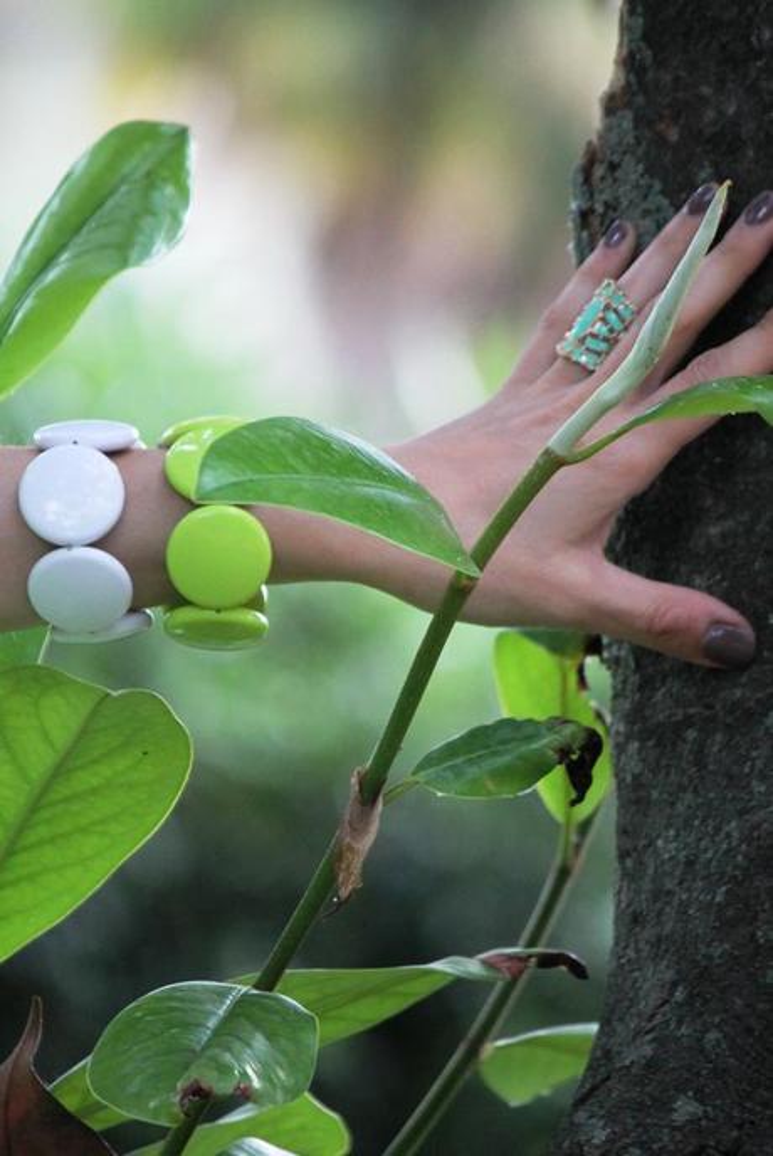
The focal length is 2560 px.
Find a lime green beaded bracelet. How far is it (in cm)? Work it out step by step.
Pixel: (212, 553)
Edges: (192, 419), (227, 649)
Apparent size = √((227 - 192)² + (649 - 419)²) = 233 px
Physical size ≈ 7.8 cm
Depth = focal length · physical size / apparent size = 2560 · 7.8 / 233 = 85.7 cm
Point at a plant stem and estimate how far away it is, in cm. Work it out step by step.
Pixel: (405, 706)
Edges: (264, 988), (546, 449)
Apparent size = √((546 - 264)² + (988 - 449)²) = 608 px
Physical size ≈ 17.5 cm
Depth = focal length · physical size / apparent size = 2560 · 17.5 / 608 = 73.7 cm
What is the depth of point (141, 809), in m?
0.760
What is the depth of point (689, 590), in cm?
86.2
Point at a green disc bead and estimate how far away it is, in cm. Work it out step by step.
Pixel: (215, 627)
Edges: (163, 625), (268, 629)
Apparent size = √((268 - 163)² + (629 - 625)²) = 105 px
Physical size ≈ 3.5 cm
Depth = focal length · physical size / apparent size = 2560 · 3.5 / 105 = 85.3 cm
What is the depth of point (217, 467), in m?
0.659
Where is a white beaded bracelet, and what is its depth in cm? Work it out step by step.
Pixel: (76, 523)
Edges: (71, 422), (88, 641)
Apparent size = √((88 - 71)² + (641 - 422)²) = 220 px
Physical size ≈ 7.3 cm
Depth = focal length · physical size / apparent size = 2560 · 7.3 / 220 = 84.9 cm
